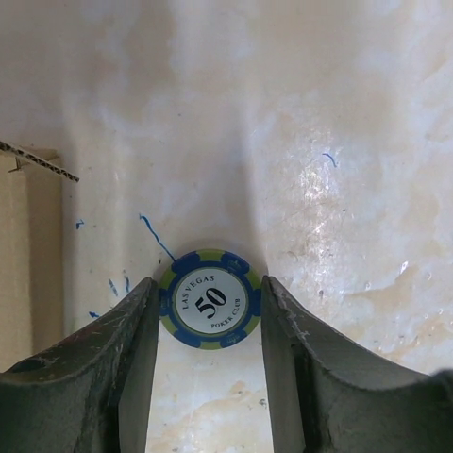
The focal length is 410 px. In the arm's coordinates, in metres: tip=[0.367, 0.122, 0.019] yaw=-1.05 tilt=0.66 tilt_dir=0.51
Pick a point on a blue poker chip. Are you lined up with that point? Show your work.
Blue poker chip: pixel (209, 285)
Where the gripper would land if lowered vertically: (212, 285)
Gap right in the image ≈ -0.001 m
Gap up in the image ≈ 0.000 m
Image right, in the arm's axes = (cos(yaw), sin(yaw)) = (cos(-1.05), sin(-1.05)) = (0.498, -0.867)
Image up, in the arm's axes = (-sin(yaw), cos(yaw)) = (0.867, 0.498)
Move = gap right × image right + gap up × image up = -0.001 × (0.498, -0.867) + 0.000 × (0.867, 0.498) = (0.000, 0.001) m
Goal = tip + move = (0.367, 0.122) + (0.000, 0.001) = (0.367, 0.123) m
Length of the move = √(0.000² + 0.001²) = 0.001 m
Lined up (within 0.02 m)? 0.001 < 0.02, so yes
